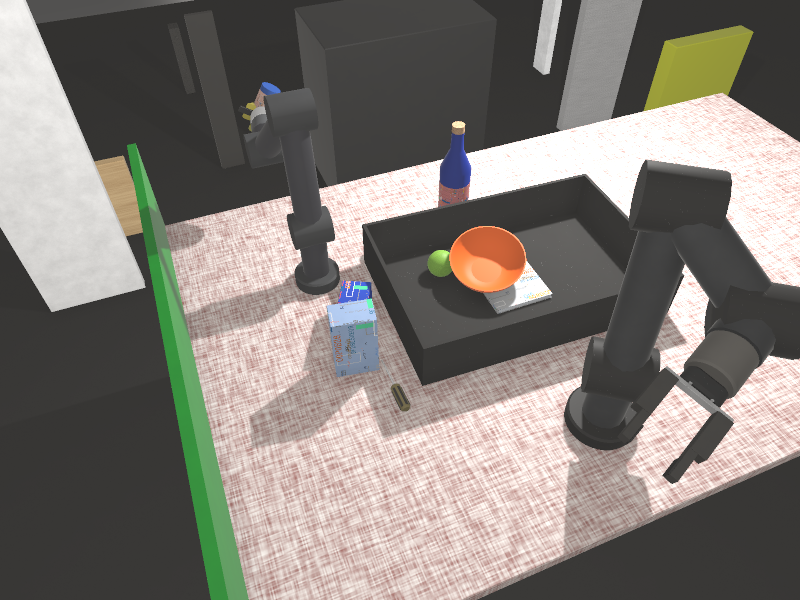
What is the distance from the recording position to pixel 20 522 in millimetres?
1989

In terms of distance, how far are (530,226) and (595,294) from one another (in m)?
0.275

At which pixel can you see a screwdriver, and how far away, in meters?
(399, 394), 1.243 meters

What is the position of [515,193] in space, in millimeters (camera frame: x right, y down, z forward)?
(287, -265, 1546)

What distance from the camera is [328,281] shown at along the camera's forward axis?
144.8cm

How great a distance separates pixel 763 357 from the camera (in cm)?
83.6

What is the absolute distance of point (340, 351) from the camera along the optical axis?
1241mm

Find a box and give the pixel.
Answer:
(354,337)

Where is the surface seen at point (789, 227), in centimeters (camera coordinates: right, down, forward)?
(102.0, -19.0, 162.7)

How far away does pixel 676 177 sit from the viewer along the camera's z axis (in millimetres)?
863

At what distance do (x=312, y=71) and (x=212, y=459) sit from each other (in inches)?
85.93

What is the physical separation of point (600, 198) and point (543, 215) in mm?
155

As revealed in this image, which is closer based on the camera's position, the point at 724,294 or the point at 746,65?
the point at 724,294

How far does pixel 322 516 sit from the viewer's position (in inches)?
42.93

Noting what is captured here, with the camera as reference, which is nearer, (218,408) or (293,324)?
(218,408)

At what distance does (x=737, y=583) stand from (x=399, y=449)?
4.361 feet

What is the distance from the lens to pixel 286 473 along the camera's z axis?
1148 mm

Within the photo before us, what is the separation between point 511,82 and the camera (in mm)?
3993

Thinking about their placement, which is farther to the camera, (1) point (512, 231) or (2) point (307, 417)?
(1) point (512, 231)
